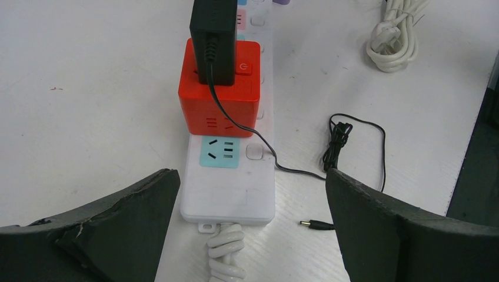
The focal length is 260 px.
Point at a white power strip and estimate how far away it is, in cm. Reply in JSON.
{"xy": [229, 194], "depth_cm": 22.2}
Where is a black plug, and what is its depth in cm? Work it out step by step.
Pixel: (215, 38)
Opposite edges: (192, 41), (235, 43)
Size in pixels = √((235 − 192)² + (43 − 41)²) = 43 px
Real size ≈ 2.6 cm
Distance = focal length × real size ÷ size in pixels = 260 × 2.6 ÷ 43 = 15.7 cm
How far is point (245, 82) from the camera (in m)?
0.192
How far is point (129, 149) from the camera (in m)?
0.266
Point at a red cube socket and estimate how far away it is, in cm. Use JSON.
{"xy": [222, 98], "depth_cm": 18.5}
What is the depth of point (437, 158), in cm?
27.5
